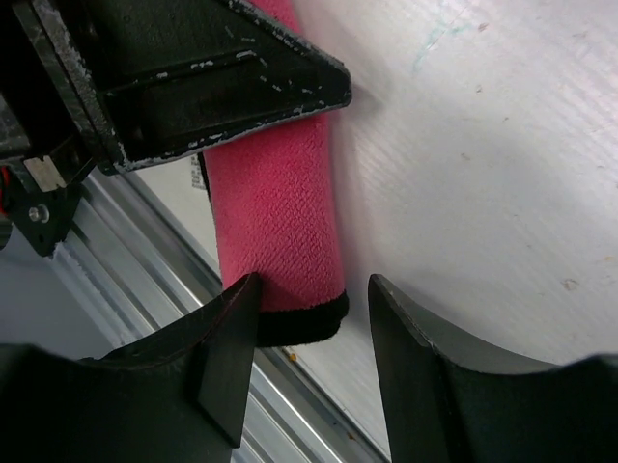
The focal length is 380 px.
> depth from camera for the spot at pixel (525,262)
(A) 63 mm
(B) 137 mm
B
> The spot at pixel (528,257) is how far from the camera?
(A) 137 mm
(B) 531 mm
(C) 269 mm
A
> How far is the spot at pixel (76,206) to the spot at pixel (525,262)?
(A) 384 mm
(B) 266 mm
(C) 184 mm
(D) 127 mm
B
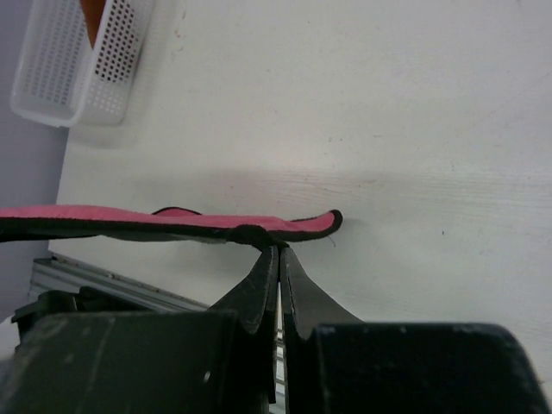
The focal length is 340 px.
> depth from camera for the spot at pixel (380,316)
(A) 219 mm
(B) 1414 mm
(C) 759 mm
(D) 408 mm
D
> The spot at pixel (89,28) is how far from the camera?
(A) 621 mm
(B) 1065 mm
A
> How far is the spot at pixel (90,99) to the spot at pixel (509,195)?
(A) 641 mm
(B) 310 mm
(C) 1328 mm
A
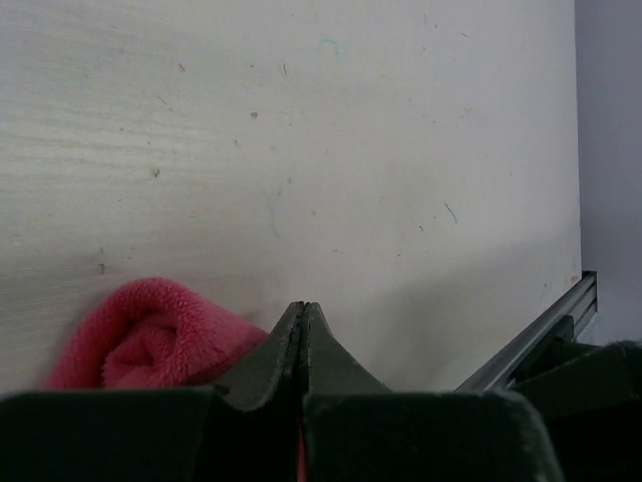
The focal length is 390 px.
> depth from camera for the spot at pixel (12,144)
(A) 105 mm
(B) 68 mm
A
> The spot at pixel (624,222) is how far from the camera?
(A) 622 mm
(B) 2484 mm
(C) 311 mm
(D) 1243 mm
A
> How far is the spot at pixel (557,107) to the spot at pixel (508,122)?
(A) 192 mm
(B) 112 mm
A
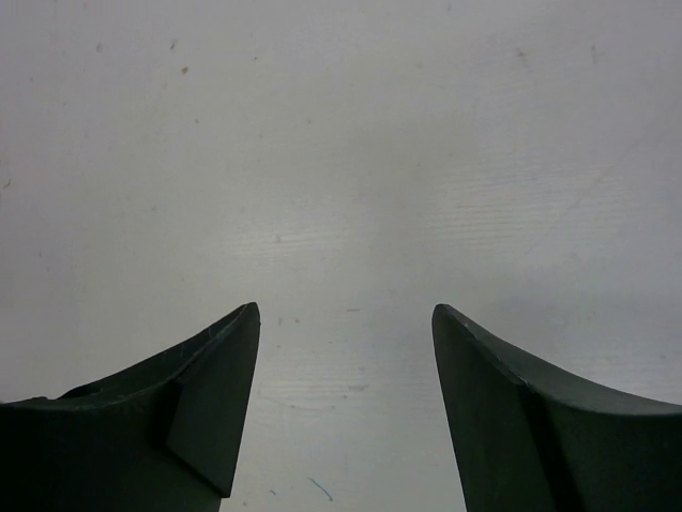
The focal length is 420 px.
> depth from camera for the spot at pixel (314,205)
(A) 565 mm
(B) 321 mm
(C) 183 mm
B
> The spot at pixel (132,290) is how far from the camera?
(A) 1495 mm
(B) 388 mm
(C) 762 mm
B
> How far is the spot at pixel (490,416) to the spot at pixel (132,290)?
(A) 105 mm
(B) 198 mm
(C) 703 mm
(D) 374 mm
D
